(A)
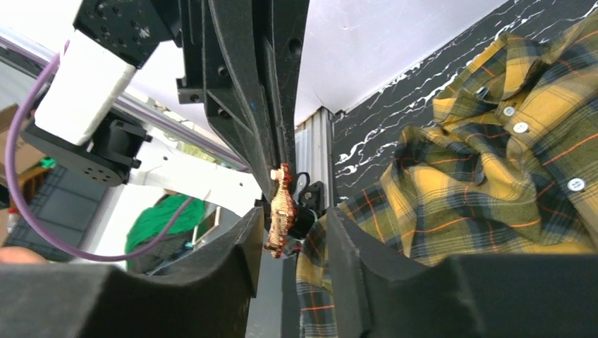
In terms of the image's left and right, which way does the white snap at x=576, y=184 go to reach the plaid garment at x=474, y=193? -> left
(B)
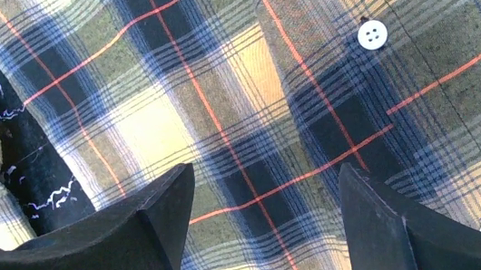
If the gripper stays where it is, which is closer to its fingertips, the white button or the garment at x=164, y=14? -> white button
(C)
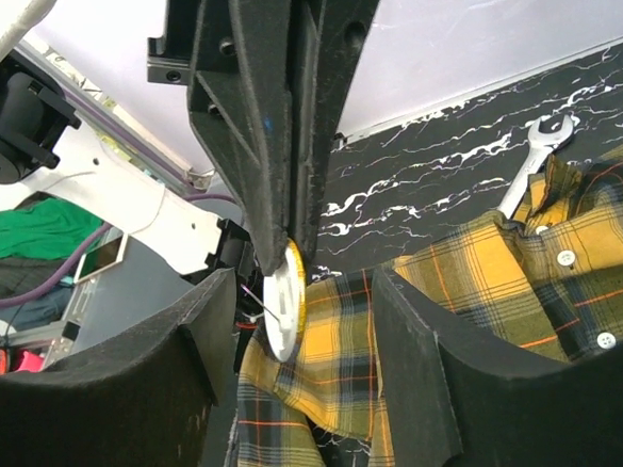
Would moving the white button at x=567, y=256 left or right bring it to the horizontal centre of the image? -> left
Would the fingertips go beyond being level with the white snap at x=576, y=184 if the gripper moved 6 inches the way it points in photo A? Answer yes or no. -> yes
